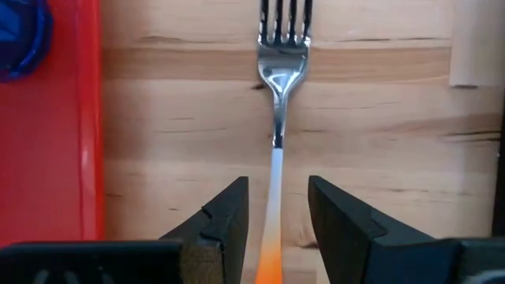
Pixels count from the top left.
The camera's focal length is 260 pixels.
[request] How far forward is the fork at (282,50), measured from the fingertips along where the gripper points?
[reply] ~0.043m
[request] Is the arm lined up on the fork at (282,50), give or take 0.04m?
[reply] no
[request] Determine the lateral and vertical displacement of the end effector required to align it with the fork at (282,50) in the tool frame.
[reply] 0.002m right / 0.054m up
